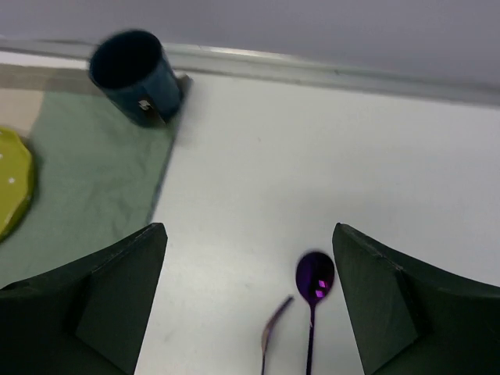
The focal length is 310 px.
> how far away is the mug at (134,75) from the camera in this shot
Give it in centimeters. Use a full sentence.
Seen from the camera, the mug at (134,75) lies at a depth of 39.5 centimeters.
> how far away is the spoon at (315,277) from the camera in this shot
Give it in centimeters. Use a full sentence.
Seen from the camera, the spoon at (315,277) lies at a depth of 29.6 centimeters.
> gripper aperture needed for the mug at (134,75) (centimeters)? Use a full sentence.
For the mug at (134,75), the width is 8.3 centimeters.
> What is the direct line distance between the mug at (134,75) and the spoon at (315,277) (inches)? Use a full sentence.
In the real scene, the mug at (134,75) and the spoon at (315,277) are separated by 12.9 inches, point to point.
